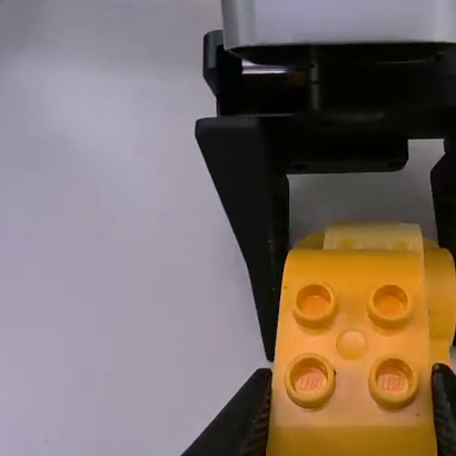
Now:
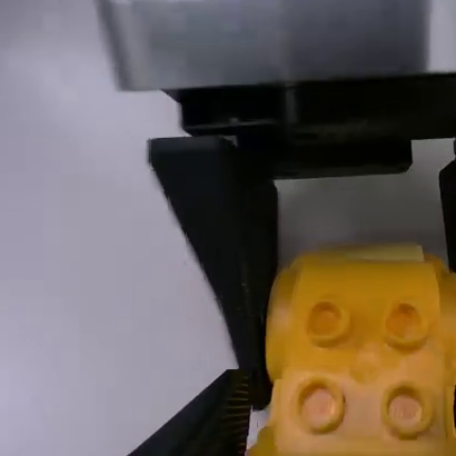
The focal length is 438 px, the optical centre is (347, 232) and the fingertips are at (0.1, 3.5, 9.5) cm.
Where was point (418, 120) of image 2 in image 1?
[416, 113]
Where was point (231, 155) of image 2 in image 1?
[268, 133]
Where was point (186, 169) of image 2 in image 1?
[229, 147]
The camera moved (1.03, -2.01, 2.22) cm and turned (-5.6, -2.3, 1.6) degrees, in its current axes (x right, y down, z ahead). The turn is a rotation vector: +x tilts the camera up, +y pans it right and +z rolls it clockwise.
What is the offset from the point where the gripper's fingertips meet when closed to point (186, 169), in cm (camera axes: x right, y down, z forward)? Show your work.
Same point in image 1: (229, 147)
Lens distortion: small
Without the rotation = (229, 147) rotated by (5.6, 2.3, -1.6) degrees = (242, 106)
Parallax in y = 106 - 169 = -63 px
Pixels from centre = 106 - 232 = -126 px
Depth = (focal length * move down - pixels from centre * move ahead) / parallax = (438 * (-2.01) - (-126) * 2.22) / (-63) = (-880.38 - (-279.72)) / (-63) = -600.66 / (-63) = 9.5 cm
Right of the camera = (x - centre x) * depth / focal length = (186 - 347) * 9.5 / 438 = -3.5 cm
Down from the camera = (y - centre y) * depth / focal length = (169 - 232) * 9.5 / 438 = -1.4 cm
From the fingertips = (right, down, depth) - fingertips = (-3.5, -1.4, 9.5) - (0.1, 3.5, 9.5) = (-3.6, -4.9, 0.0) cm
Between the fingers? no
